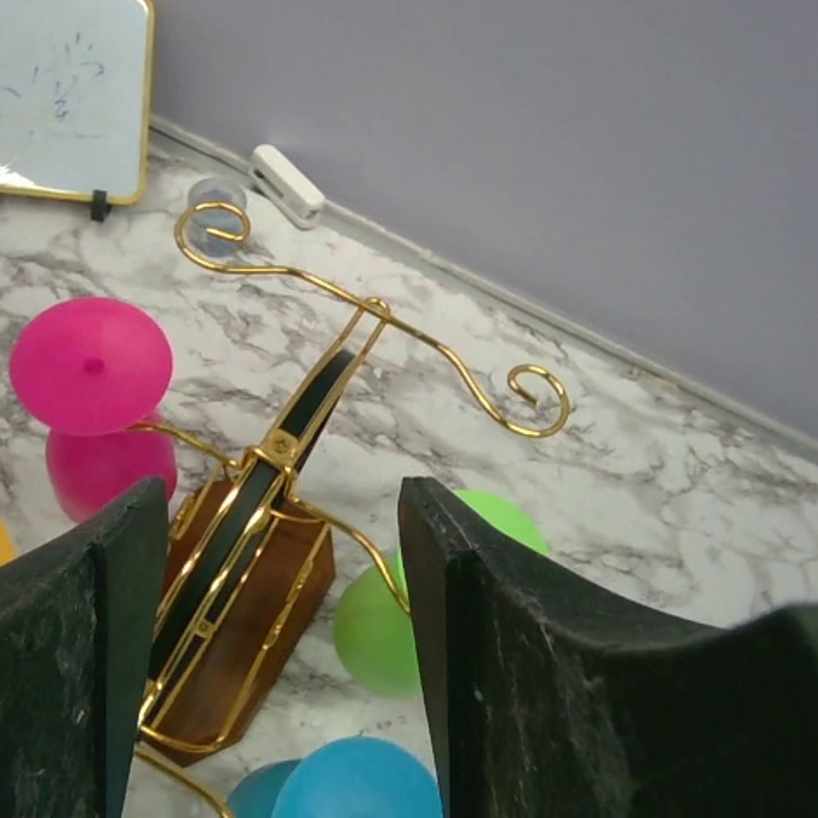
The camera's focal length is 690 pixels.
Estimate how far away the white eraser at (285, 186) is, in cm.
78.8
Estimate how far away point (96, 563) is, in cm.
9.7
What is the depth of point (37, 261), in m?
0.676
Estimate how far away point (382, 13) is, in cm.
58.9
